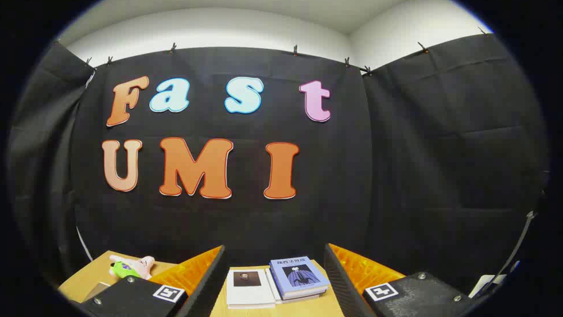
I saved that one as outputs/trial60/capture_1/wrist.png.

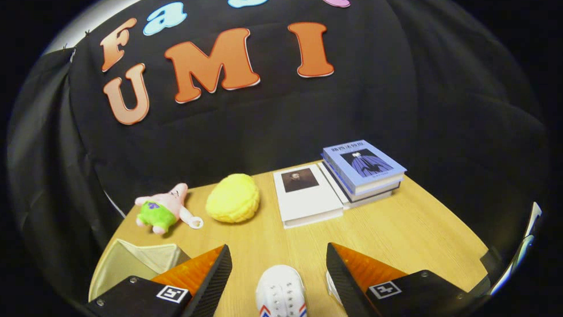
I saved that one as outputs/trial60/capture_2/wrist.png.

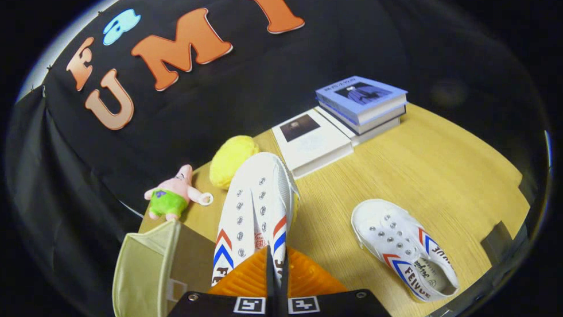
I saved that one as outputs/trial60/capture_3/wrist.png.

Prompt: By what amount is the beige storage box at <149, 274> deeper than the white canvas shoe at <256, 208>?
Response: approximately 0.081 meters

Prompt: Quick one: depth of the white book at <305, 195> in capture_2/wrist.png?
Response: approximately 0.496 meters

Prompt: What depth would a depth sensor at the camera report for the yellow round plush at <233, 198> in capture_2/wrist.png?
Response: approximately 0.458 meters

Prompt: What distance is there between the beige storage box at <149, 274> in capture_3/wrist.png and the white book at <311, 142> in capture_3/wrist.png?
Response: approximately 0.519 meters

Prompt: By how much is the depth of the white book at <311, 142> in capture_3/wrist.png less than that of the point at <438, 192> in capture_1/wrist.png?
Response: 0.163 meters

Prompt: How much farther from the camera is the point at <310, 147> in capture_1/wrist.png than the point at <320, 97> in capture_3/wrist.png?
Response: 0.384 meters

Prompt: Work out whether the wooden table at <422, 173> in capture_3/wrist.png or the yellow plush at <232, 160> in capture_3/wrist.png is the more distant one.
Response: the yellow plush

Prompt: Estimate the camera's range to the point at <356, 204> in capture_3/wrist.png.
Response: approximately 0.305 meters

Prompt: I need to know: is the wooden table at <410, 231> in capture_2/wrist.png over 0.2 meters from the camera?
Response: yes

